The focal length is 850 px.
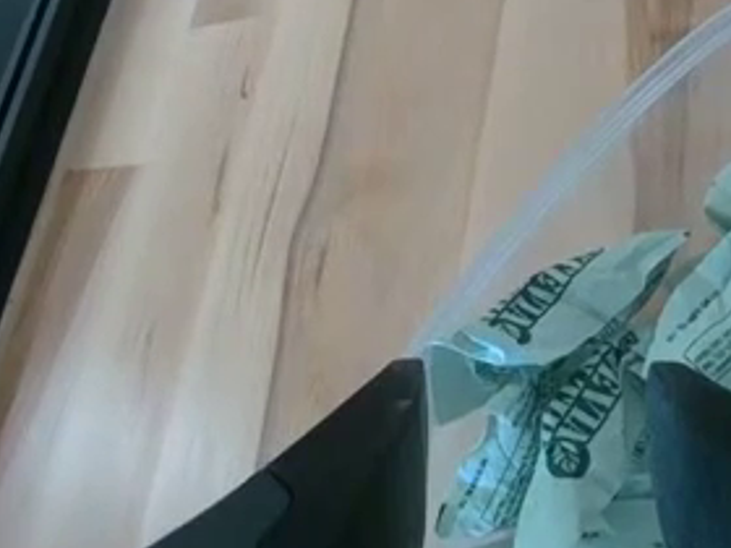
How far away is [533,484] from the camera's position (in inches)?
5.81

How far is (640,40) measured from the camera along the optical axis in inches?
8.00

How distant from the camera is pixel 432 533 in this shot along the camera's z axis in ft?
0.617

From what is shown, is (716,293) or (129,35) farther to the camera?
(129,35)

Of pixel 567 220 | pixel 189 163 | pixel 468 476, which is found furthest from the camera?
pixel 189 163

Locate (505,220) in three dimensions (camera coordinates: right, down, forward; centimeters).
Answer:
(3.5, -1.3, 20.8)

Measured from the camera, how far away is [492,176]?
8.49 inches

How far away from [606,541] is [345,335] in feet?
0.315

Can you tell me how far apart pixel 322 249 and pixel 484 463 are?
0.093 m

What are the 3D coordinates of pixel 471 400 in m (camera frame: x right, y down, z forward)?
(0.019, 0.022, 0.149)

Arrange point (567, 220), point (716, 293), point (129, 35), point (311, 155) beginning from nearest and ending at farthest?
point (716, 293)
point (567, 220)
point (311, 155)
point (129, 35)

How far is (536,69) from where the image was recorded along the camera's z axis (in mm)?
219

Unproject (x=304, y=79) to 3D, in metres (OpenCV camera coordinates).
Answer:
(-0.019, -0.061, 0.268)

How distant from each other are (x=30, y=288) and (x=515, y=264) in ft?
0.615

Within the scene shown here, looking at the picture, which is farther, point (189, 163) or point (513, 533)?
point (189, 163)

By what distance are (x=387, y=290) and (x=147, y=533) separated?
9.5 cm

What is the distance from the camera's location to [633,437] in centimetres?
14.1

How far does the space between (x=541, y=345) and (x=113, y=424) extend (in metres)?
0.162

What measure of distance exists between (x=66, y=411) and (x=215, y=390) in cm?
6.1

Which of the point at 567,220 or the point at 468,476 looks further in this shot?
the point at 567,220

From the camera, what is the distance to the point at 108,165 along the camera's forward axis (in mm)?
311

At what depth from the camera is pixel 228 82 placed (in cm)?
28.9

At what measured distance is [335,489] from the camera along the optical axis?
72mm
